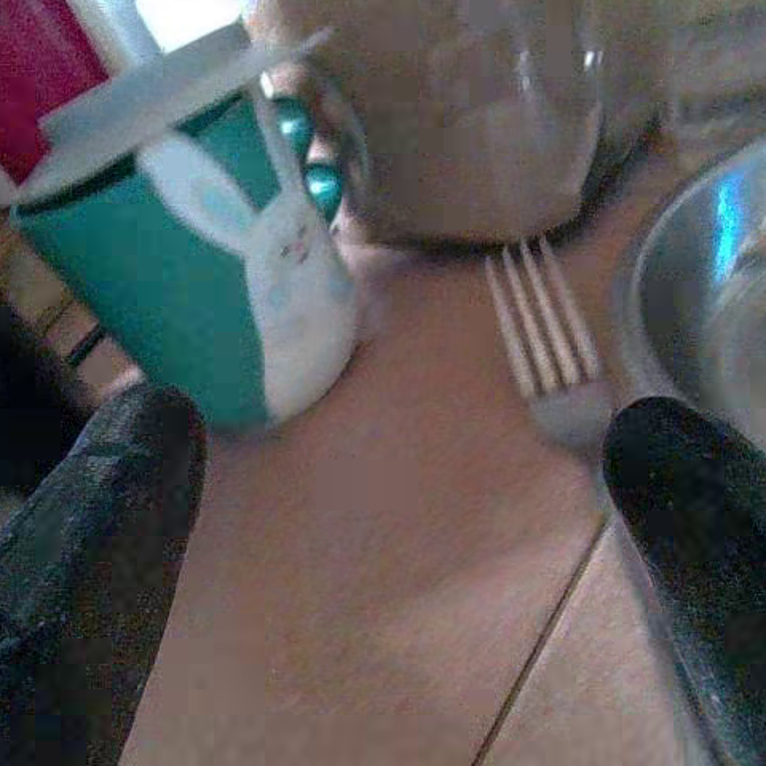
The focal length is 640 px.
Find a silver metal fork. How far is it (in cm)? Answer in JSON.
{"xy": [549, 343], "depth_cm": 20.1}
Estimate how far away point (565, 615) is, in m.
0.140
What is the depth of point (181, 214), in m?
0.169
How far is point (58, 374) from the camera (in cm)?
18.7
